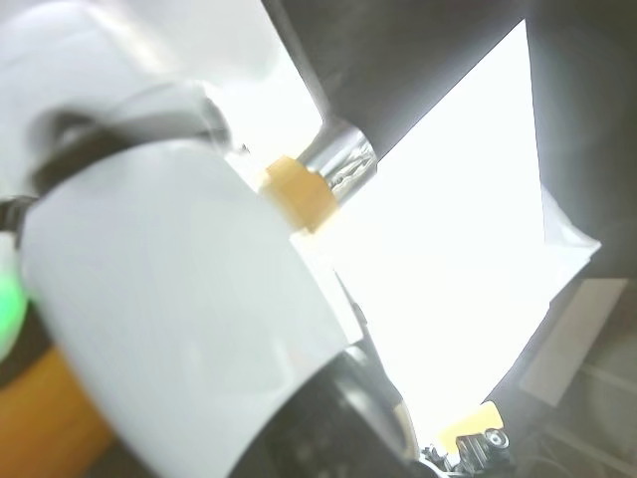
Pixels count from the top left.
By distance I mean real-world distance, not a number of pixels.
As the crow flies, the point at (554,150) to the point at (455,181) is 23 cm.
As the crow flies, the point at (523,131) to the point at (434,265) is 23 cm.
As the crow flies, the point at (438,329) to the point at (488,447) is 23 cm.
The distance between the lens and the point at (434,265) is 45 cm.
